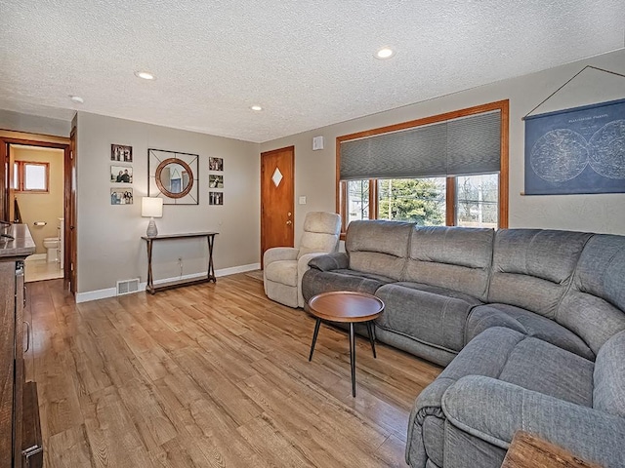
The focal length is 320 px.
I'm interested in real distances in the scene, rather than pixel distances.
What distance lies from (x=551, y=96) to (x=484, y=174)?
2.66 ft

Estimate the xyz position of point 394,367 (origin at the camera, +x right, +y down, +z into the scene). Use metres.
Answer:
(0.63, 1.02, 2.44)

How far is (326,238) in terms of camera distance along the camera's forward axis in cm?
418

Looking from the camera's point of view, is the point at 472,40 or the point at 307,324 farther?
the point at 307,324

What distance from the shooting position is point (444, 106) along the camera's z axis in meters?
3.41

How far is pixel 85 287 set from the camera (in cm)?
410

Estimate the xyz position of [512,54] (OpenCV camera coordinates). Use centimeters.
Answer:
(156, -141, 248)

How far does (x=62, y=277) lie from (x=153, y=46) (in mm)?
4826

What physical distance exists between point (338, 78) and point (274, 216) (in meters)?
3.10

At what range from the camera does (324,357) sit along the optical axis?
2.59 m

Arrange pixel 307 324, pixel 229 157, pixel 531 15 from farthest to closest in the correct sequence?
pixel 229 157
pixel 307 324
pixel 531 15

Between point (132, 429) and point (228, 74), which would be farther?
point (228, 74)

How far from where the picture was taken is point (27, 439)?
0.83 meters

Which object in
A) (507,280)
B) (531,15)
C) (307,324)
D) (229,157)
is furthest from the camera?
(229,157)

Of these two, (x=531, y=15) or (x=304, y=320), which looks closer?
(x=531, y=15)

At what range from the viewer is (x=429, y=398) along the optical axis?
1280 millimetres

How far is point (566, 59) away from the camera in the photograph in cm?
258

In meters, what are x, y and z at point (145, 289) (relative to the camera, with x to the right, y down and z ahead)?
(-2.41, 0.80, 4.59)

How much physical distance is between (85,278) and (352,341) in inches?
148

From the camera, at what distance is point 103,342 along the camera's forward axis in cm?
286

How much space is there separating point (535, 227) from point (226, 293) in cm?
369

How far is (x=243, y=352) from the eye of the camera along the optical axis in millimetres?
2678

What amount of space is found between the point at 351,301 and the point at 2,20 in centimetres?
303
